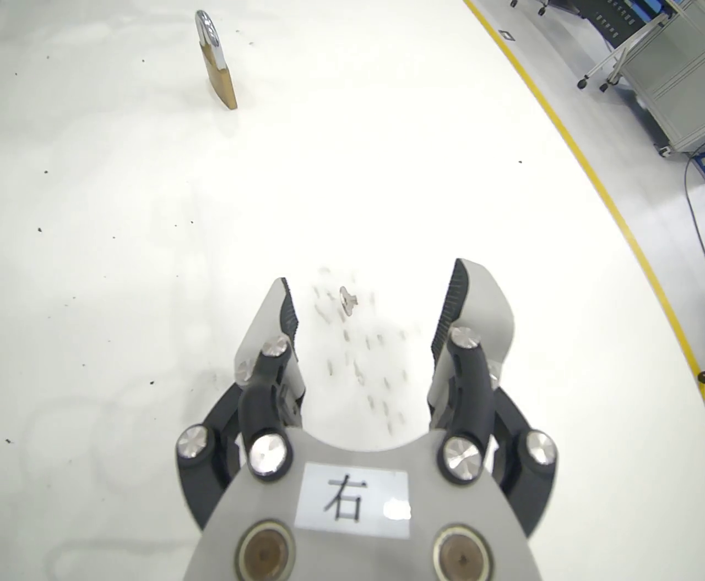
- what depth is the padlock at column 217, row 76 at
Give it in centimetres. Leave out the unit.
= 20.5
- what depth is the key at column 348, row 300 at
Give it in centimetres. Leave out the unit.
= 19.1
- what depth is the surface at column 612, row 126 at
Give it in centimetres. Leave out the unit.
= 190.4
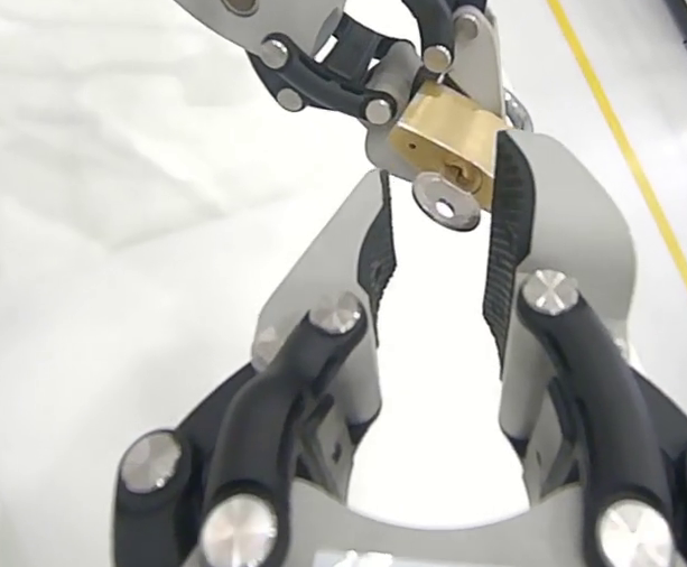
- what depth is the surface at column 507, row 59 at
Give it in centimetres. Leave out the unit.
= 172.3
- what depth is the surface at column 16, row 159 at
Give it in centimetres. Leave out the unit.
= 26.7
- what depth is the surface at column 189, row 230 at
Give it in centimetres. Leave out the unit.
= 29.9
